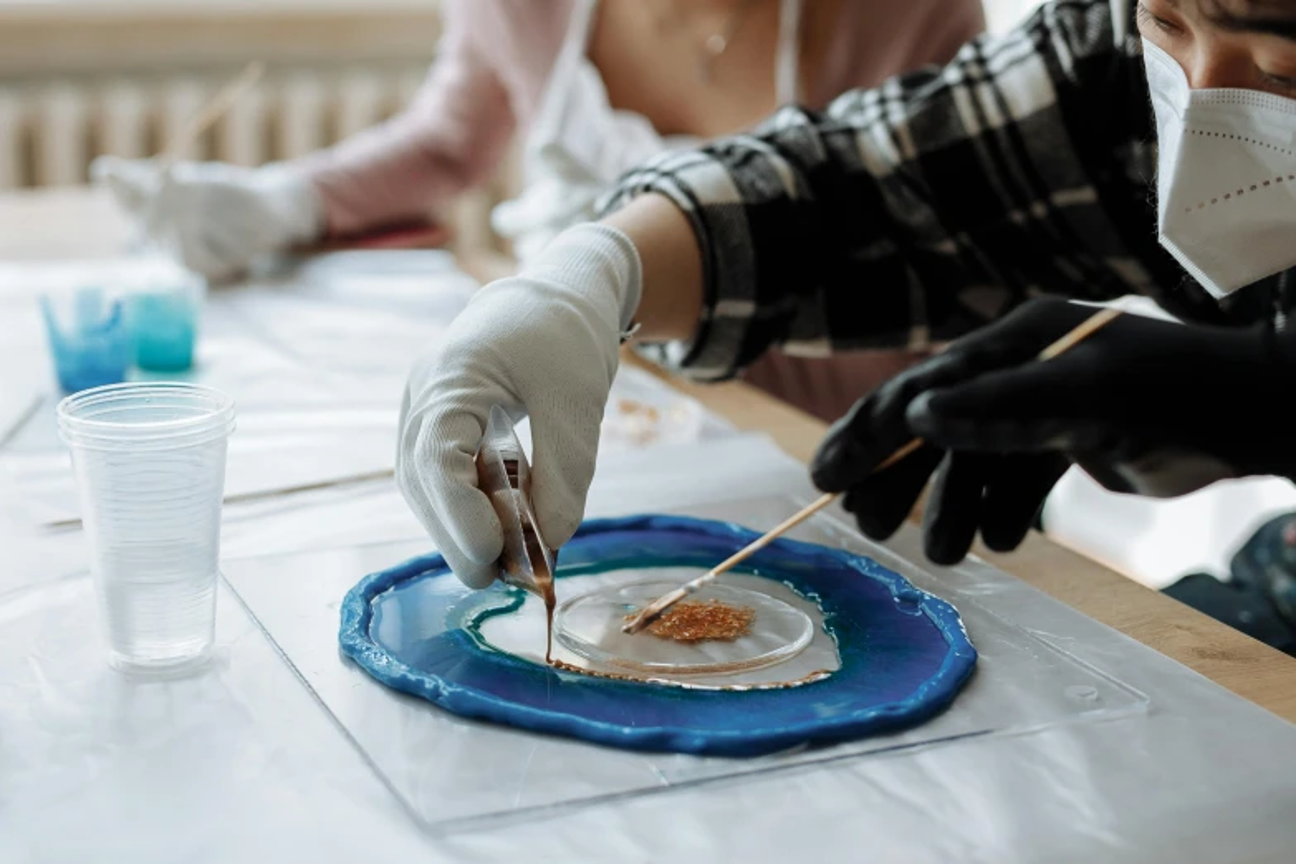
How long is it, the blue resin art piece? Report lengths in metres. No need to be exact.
0.23 m
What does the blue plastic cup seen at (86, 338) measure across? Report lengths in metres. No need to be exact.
0.05 m
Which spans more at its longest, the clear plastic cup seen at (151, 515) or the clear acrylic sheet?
the clear acrylic sheet
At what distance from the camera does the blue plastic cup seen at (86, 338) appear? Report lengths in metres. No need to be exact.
1.13 m
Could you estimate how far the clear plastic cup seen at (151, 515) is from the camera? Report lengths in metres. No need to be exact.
0.75 m
